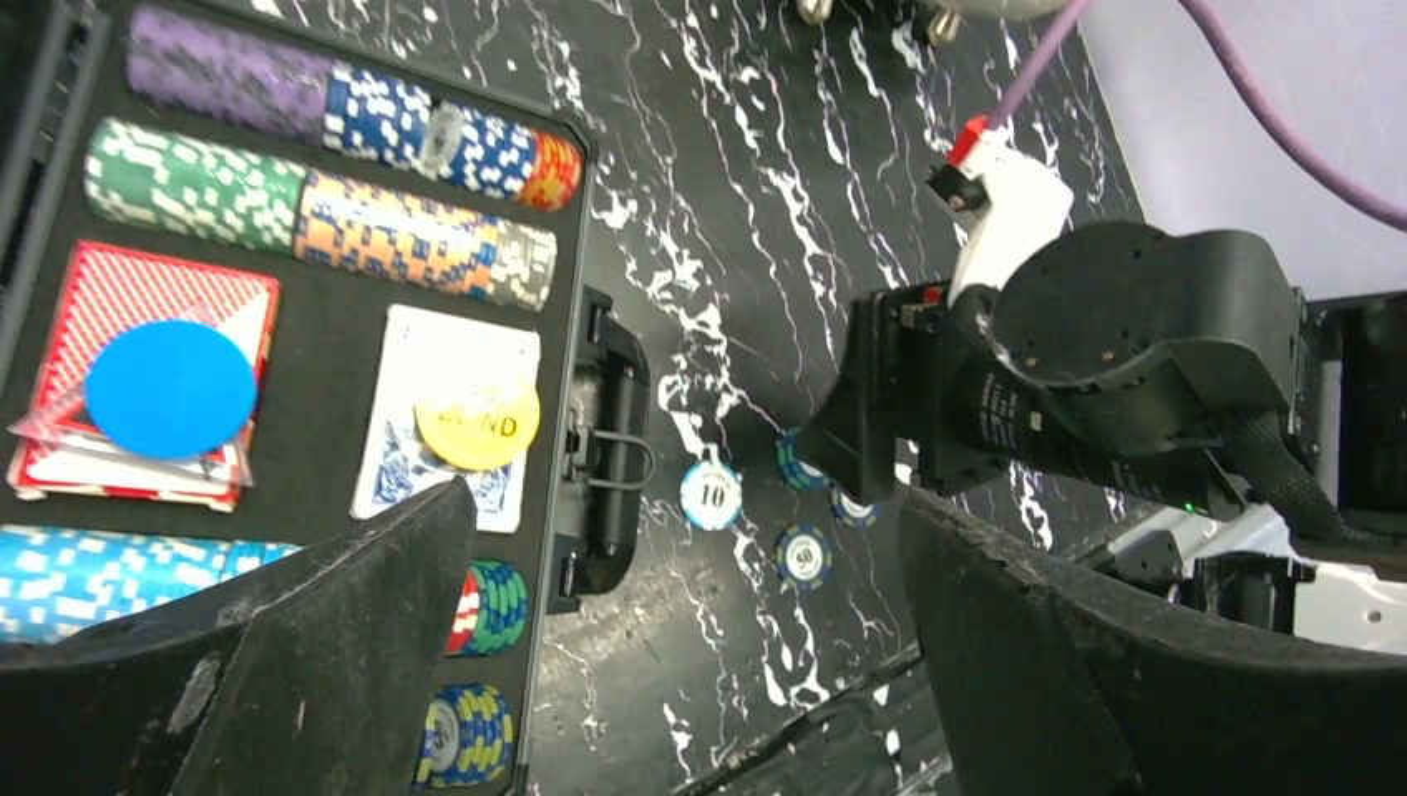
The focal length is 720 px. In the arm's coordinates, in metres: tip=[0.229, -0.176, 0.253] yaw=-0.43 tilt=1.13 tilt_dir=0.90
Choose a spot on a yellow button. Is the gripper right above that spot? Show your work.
Yellow button: pixel (481, 430)
Where the gripper would land: (467, 522)
Offset right in the picture ~ -0.010 m
Offset up in the picture ~ 0.036 m
Picture right, in the arm's axes = (cos(yaw), sin(yaw)) = (cos(-0.43), sin(-0.43)) = (0.909, -0.417)
Picture up, in the arm's axes = (-sin(yaw), cos(yaw)) = (0.417, 0.909)
Move = offset right * picture right + offset up * picture up = -0.010 * (0.909, -0.417) + 0.036 * (0.417, 0.909) = (0.006, 0.037) m
Goal = tip + move = (0.229, -0.176) + (0.006, 0.037) = (0.235, -0.139) m
Length of the move = sqrt(0.006**2 + 0.037**2) = 0.037 m
Lined up (within 0.02 m)? 0.037 >= 0.02, so no
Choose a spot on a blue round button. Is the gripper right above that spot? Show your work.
Blue round button: pixel (168, 388)
Where the gripper would land: (467, 522)
Offset right in the picture ~ -0.118 m
Offset up in the picture ~ 0.042 m
Picture right, in the arm's axes = (cos(yaw), sin(yaw)) = (cos(-0.43), sin(-0.43)) = (0.909, -0.417)
Picture up, in the arm's axes = (-sin(yaw), cos(yaw)) = (0.417, 0.909)
Move = offset right * picture right + offset up * picture up = -0.118 * (0.909, -0.417) + 0.042 * (0.417, 0.909) = (-0.090, 0.087) m
Goal = tip + move = (0.229, -0.176) + (-0.090, 0.087) = (0.139, -0.089) m
Length of the move = sqrt((-0.090)**2 + 0.087**2) = 0.125 m
Lined up (within 0.02 m)? 0.125 >= 0.02, so no
